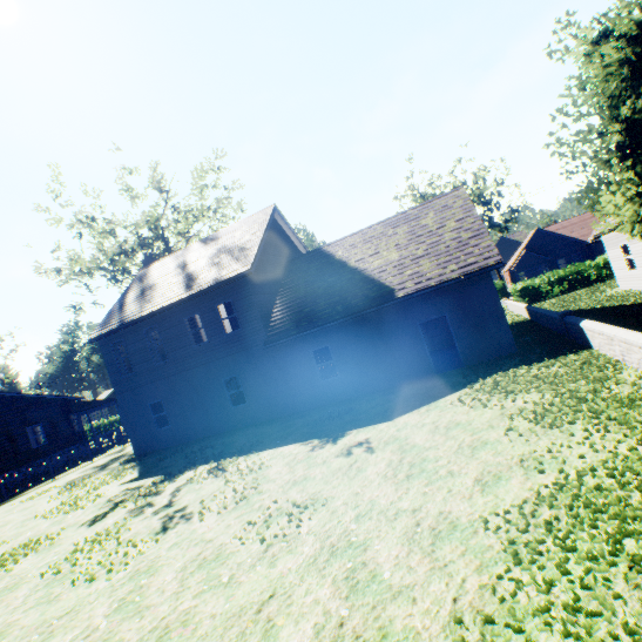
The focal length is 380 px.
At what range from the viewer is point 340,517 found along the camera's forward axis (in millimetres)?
6246

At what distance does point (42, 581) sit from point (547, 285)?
110 ft

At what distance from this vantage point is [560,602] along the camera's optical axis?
329 cm

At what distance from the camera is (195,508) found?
9141 mm

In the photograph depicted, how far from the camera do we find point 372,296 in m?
15.9

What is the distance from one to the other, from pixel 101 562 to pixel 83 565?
0.60 meters

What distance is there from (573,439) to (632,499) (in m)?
1.92

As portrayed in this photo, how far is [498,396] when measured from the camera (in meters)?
9.66

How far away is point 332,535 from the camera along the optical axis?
575 cm

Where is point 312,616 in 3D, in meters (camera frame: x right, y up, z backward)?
(-0.09, -3.33, -4.22)

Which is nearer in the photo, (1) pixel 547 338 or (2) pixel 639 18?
(2) pixel 639 18

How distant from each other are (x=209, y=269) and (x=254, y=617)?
17.4m

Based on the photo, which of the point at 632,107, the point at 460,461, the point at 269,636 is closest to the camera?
the point at 269,636

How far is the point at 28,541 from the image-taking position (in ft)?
36.3

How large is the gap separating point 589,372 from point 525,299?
81.0 ft

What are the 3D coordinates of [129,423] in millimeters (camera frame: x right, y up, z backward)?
(-10576, -5665, -21175)

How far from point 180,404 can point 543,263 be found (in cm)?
5199

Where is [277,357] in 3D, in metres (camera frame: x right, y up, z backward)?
(-2.00, -1.69, -17.54)

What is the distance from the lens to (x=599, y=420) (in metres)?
6.32

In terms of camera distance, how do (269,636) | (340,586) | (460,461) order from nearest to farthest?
(269,636)
(340,586)
(460,461)

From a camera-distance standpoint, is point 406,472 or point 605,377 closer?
point 406,472

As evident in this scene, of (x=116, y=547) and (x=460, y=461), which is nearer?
(x=460, y=461)

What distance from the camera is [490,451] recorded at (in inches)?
264
